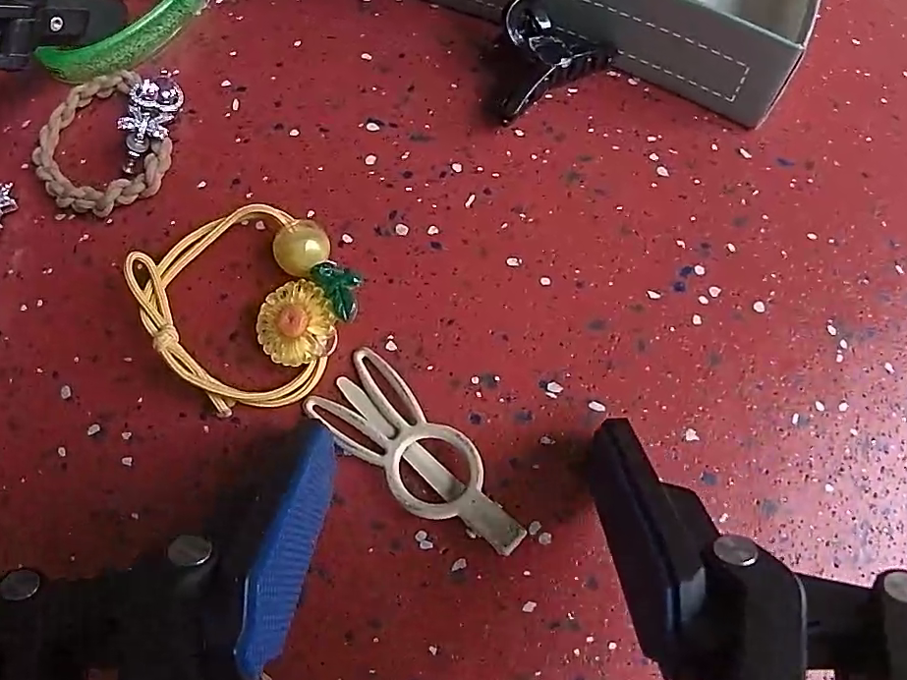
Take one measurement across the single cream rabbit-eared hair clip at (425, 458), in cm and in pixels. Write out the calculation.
True size ≈ 1.9 cm
Edge pixels: (392, 495), (454, 428)
Apparent size = sqrt((454 - 392)^2 + (495 - 428)^2) = 91 px
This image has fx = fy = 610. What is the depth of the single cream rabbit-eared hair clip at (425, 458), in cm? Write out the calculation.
Distance = focal length * true size / apparent size = 610 * 1.9 / 91 = 12.7 cm
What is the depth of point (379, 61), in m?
0.176
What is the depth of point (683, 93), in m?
0.167
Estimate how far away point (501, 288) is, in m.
0.143
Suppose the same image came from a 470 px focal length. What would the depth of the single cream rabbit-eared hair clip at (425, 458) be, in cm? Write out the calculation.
Distance = focal length * true size / apparent size = 470 * 1.9 / 91 = 9.8 cm
